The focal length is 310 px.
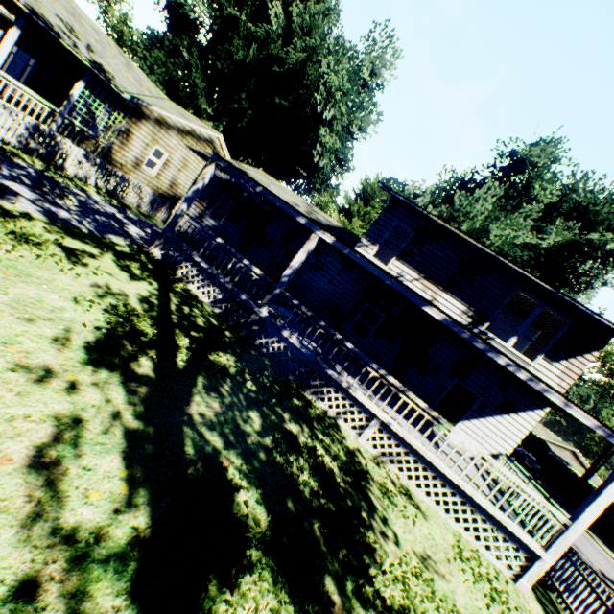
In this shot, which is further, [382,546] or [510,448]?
[510,448]

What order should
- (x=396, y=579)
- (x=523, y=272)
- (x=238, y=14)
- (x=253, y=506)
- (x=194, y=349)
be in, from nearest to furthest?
(x=253, y=506) → (x=396, y=579) → (x=194, y=349) → (x=523, y=272) → (x=238, y=14)

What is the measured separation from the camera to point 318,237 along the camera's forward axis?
9.96m

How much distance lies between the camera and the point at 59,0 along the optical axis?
45.4 feet

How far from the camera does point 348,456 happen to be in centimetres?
768

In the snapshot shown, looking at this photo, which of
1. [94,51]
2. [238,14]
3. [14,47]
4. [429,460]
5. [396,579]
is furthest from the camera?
[238,14]

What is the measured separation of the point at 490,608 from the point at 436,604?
6.70ft

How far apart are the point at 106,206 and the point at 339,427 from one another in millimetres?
13227

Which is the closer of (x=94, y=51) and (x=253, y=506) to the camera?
(x=253, y=506)

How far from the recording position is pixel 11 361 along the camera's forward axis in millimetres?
3805

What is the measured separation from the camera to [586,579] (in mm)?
8023

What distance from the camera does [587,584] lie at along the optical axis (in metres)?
7.92

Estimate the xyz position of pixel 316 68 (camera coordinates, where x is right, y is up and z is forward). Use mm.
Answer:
(1143, 29898, 38500)

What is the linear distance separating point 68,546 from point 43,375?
2.20 m

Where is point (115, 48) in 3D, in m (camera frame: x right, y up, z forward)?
(-10.90, 14.73, 17.48)

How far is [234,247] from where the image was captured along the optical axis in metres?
16.5

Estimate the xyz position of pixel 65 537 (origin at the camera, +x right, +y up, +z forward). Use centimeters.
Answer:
(-210, -200, 267)

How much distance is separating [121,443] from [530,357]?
14410 mm

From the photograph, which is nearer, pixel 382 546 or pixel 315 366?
pixel 382 546

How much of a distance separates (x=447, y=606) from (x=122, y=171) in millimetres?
21944

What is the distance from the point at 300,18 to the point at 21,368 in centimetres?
5091

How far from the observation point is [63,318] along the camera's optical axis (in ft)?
16.9

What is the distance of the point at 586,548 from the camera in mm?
17953
